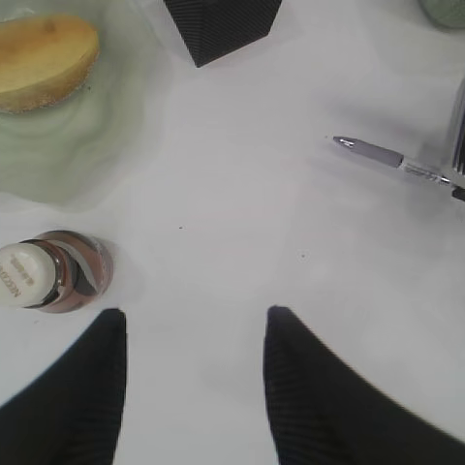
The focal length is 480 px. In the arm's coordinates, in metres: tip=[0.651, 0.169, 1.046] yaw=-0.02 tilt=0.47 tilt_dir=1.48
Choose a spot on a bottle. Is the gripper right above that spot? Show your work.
Bottle: at (44, 274)
Where the gripper would land: (177, 287)
Offset right in the image ≈ -0.071 m
Offset up in the image ≈ 0.014 m
Image right, in the arm's axes = (cos(yaw), sin(yaw)) = (cos(-0.02), sin(-0.02)) = (1.000, -0.020)
Image up, in the arm's axes = (-sin(yaw), cos(yaw)) = (0.020, 1.000)
Move = offset right × image right + offset up × image up = -0.071 × (1.000, -0.020) + 0.014 × (0.020, 1.000) = (-0.071, 0.015) m
Goal = tip + move = (0.651, 0.169) + (-0.071, 0.015) = (0.580, 0.184) m
Length of the move = √((-0.071)² + 0.015²) = 0.073 m
Lined up (within 0.02 m)? 0.073 ≥ 0.02, so no
